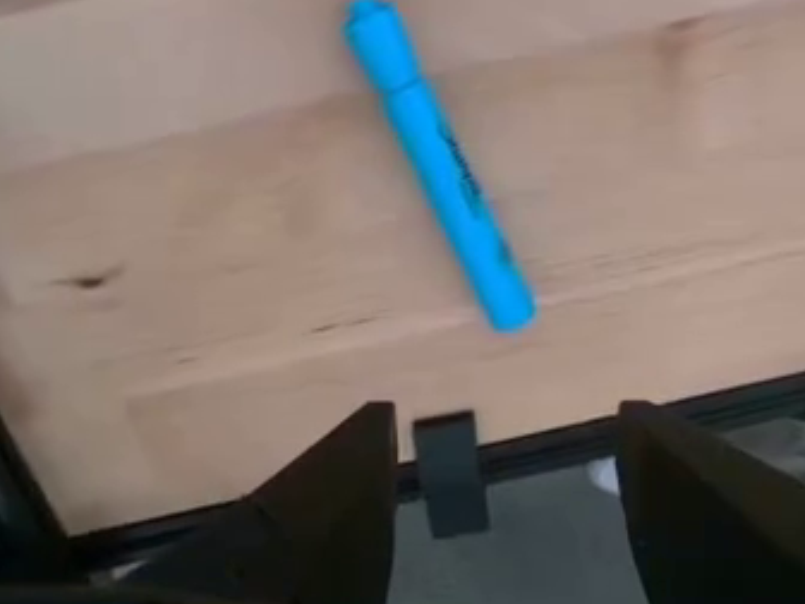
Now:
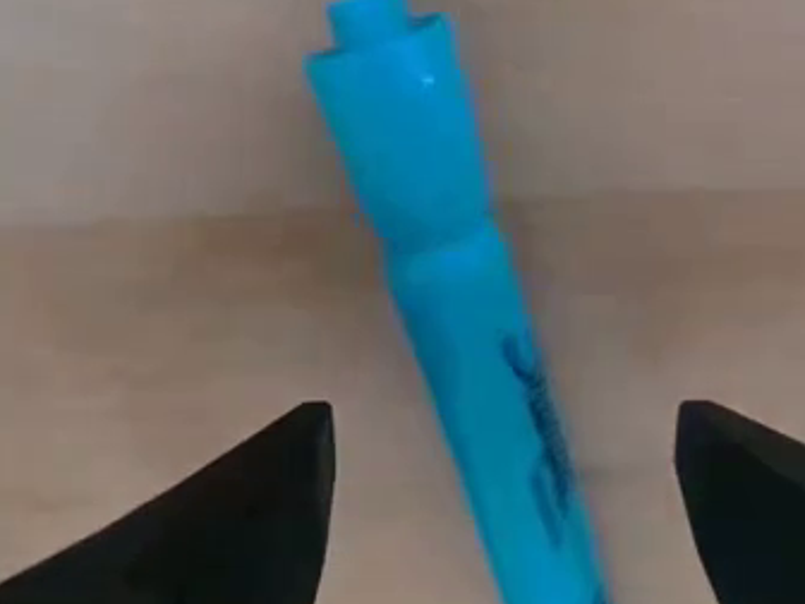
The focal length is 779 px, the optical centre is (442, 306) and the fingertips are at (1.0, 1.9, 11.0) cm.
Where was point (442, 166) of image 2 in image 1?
[397, 58]
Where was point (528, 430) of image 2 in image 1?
[454, 165]
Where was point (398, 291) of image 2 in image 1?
[389, 112]
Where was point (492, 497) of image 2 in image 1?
[440, 192]
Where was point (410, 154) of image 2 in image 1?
[384, 55]
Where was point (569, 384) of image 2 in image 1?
[470, 147]
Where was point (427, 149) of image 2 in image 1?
[390, 52]
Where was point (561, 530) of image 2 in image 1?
[478, 211]
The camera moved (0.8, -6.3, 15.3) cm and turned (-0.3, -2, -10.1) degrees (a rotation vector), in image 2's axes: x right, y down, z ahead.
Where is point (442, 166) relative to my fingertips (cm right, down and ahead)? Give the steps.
Match in image 1: (397, 58)
Lens distortion: small
Corrected for the turn = (397, 58) rotated by (0.3, 2, 10.1) degrees = (469, 52)
Shift in y = 52 - 166 = -114 px
Pixels from centre = 52 - 306 = -254 px
Depth = (focal length * move down - pixels from centre * move ahead) / shift = (779 * (-6.3) - (-254) * 15.3) / (-114) = (-4907.7 - (-3886.2)) / (-114) = -1021.5 / (-114) = 9.0 cm
Right of the camera = (x - centre x) * depth / focal length = (442 - 442) * 9.0 / 779 = 0.0 cm
Down from the camera = (y - centre y) * depth / focal length = (166 - 306) * 9.0 / 779 = -1.6 cm
From the fingertips = (right, down, depth) - fingertips = (0.0, -1.6, 9.0) - (1.0, 1.9, 11.0) = (-1.0, -3.5, -2.0) cm
Between the fingers? no
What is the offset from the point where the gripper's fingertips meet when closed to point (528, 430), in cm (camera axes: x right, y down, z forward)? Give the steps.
Match in image 1: (454, 165)
Lens distortion: small
Corrected for the turn = (454, 165) rotated by (0.3, 2, 10.1) degrees = (506, 167)
Shift in y = 167 - 430 = -263 px
Pixels from centre = 167 - 306 = -139 px
Depth = (focal length * move down - pixels from centre * move ahead) / shift = (779 * (-6.3) - (-139) * 15.3) / (-263) = (-4907.7 - (-2126.7)) / (-263) = -2781 / (-263) = 10.6 cm
Right of the camera = (x - centre x) * depth / focal length = (528 - 442) * 10.6 / 779 = 1.2 cm
Down from the camera = (y - centre y) * depth / focal length = (430 - 306) * 10.6 / 779 = 1.7 cm
From the fingertips = (right, down, depth) - fingertips = (1.2, 1.7, 10.6) - (1.0, 1.9, 11.0) = (0.2, -0.2, -0.4) cm
Between the fingers? yes
